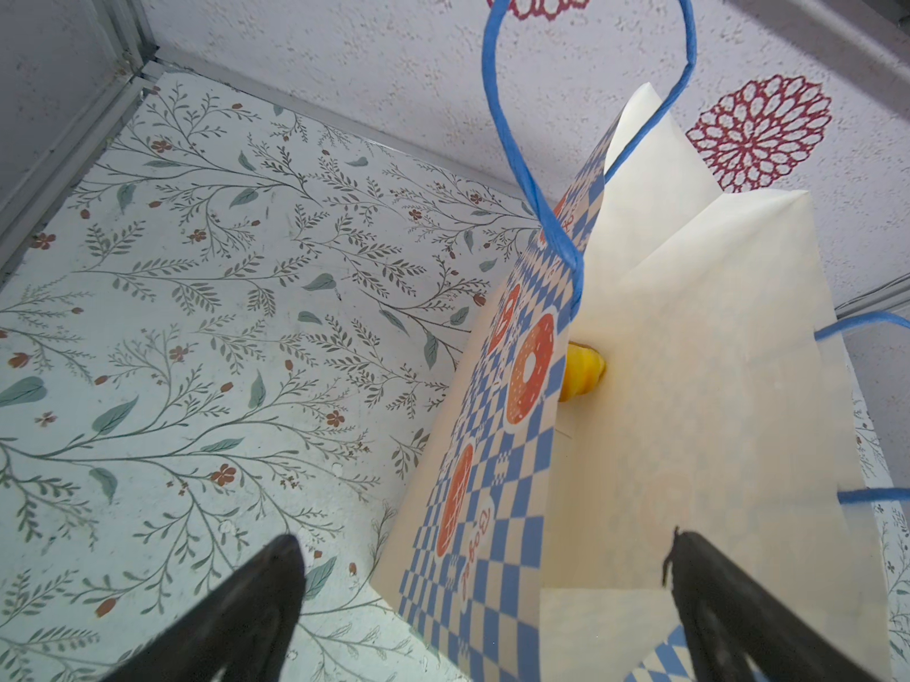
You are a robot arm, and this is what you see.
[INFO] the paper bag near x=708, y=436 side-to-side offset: Right: 14 cm.
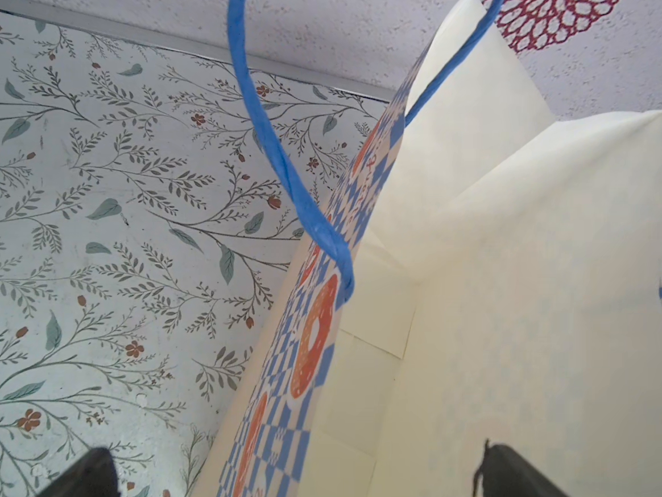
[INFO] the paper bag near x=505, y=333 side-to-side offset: Right: 14 cm.
